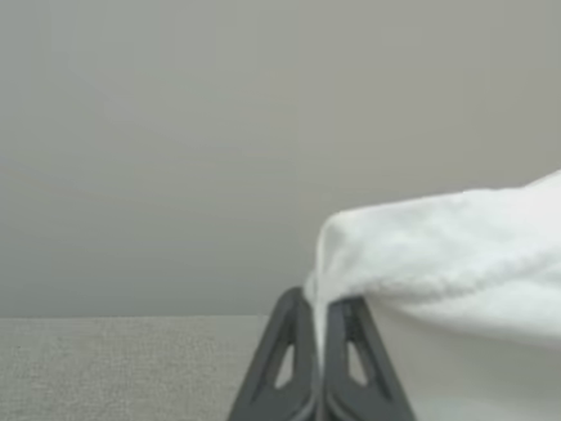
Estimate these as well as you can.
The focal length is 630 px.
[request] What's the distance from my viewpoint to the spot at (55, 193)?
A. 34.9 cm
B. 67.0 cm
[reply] B
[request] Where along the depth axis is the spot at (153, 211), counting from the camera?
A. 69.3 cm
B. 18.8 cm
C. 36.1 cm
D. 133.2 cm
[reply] A
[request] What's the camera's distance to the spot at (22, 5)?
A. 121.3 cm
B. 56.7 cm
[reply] B
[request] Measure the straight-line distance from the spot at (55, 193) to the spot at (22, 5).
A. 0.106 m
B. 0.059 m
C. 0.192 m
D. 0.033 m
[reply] C
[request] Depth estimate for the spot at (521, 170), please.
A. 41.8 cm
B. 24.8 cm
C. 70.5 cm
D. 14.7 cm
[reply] C
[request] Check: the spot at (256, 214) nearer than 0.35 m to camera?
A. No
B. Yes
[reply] A
